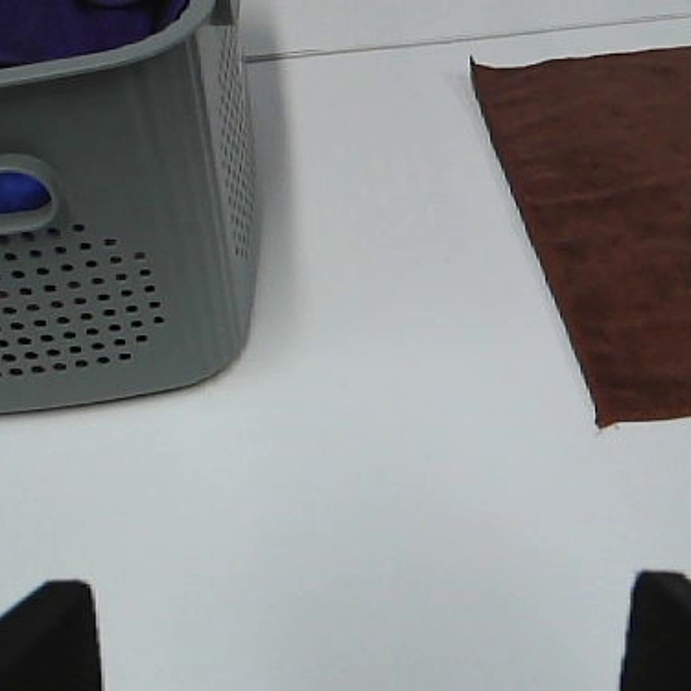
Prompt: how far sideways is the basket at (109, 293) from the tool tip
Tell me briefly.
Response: Close to 10.8cm to the left.

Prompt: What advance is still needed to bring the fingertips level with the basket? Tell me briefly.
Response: It's 30.3cm.

